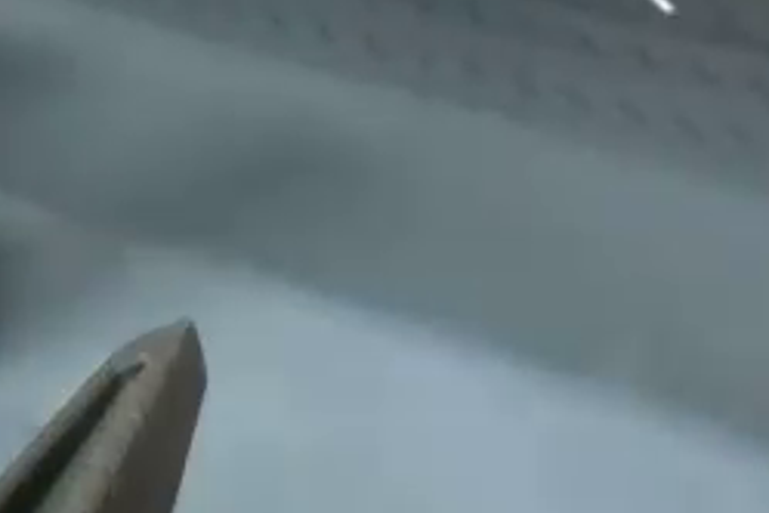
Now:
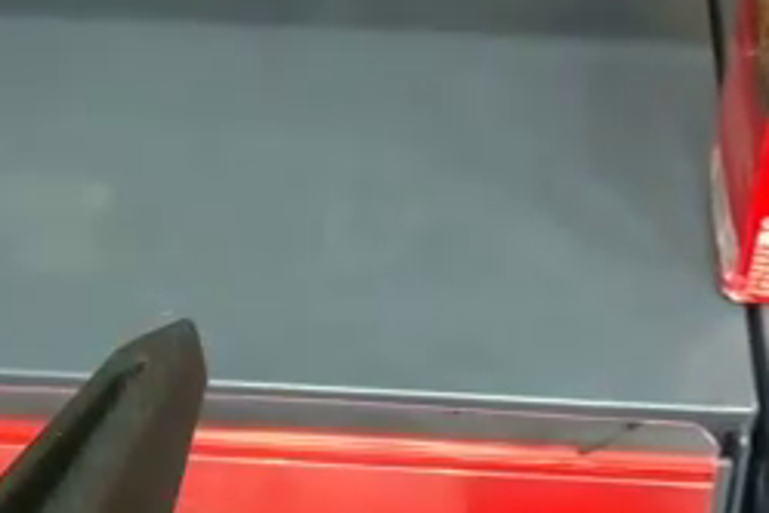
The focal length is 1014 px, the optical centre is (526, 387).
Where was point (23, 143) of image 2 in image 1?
[322, 445]
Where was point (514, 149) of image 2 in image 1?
out of view
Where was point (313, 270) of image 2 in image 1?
out of view
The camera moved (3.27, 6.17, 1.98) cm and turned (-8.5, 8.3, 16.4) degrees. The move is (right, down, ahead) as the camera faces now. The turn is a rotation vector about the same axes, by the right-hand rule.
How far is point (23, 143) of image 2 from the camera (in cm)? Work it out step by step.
Same point in image 1: (322, 445)
Lens distortion: small
Corrected for the turn = (322, 445) rotated by (8.5, -8.3, -16.4) degrees = (170, 374)
Disparity in y = 374 − 143 = 231 px
Pixels from centre = 374 − 387 = -13 px
Depth = (focal length × move down − pixels from centre × move ahead) / disparity = (1014 × 6.17 − (-13) × 1.98) / 231 = (6256.38 − (-25.74)) / 231 = 6282.12 / 231 = 27.2 cm
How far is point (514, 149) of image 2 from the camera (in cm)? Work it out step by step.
Same point in image 1: out of view, so can't triangulate
Depth by eye ≈ 26.8 cm
